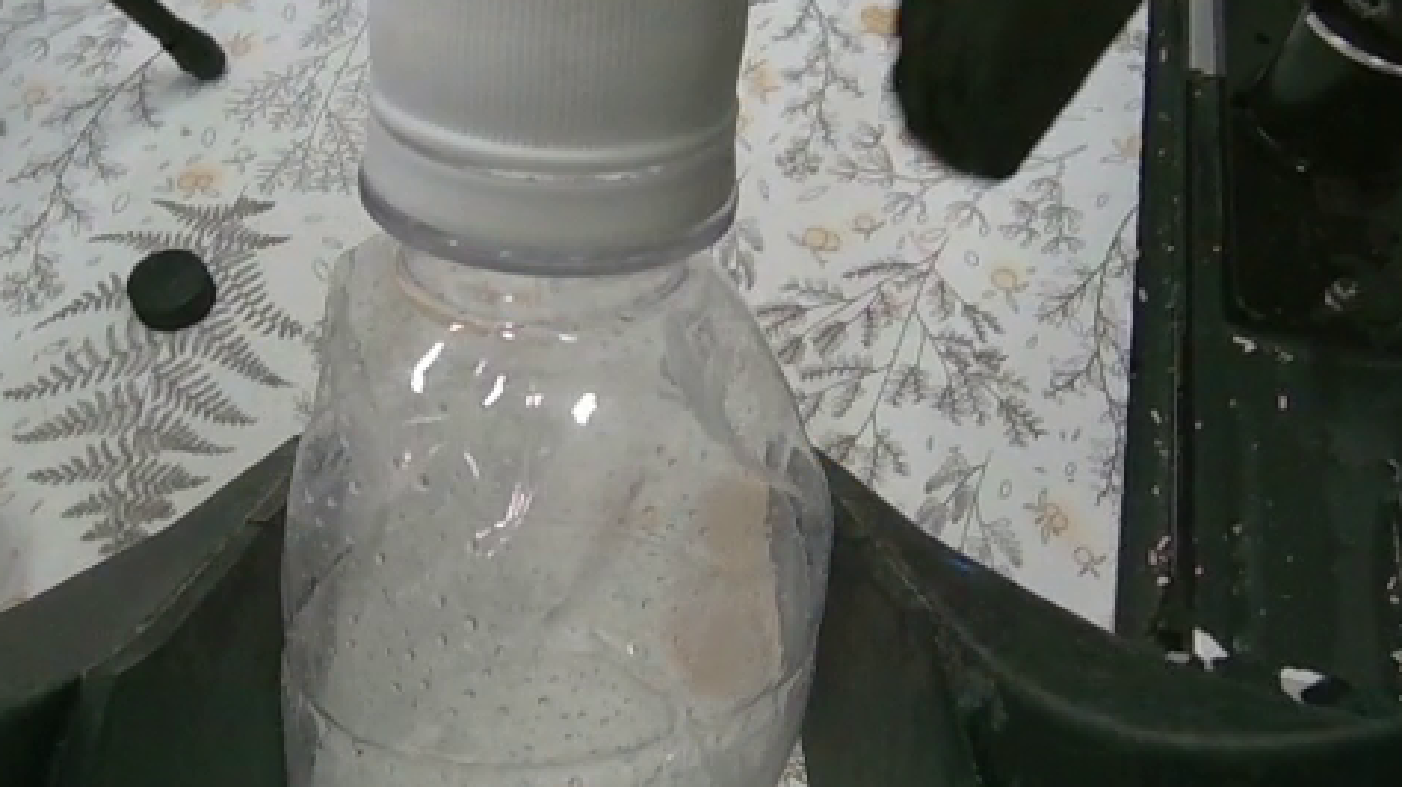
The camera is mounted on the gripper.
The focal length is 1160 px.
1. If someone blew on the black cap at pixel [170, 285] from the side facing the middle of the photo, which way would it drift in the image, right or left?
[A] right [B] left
B
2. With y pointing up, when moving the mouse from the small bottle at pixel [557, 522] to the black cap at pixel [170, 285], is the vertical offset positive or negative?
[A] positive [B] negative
A
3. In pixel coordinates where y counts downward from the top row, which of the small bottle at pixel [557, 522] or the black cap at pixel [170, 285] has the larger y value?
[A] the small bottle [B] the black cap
A
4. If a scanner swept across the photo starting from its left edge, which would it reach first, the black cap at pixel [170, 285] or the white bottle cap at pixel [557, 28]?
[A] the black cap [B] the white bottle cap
A
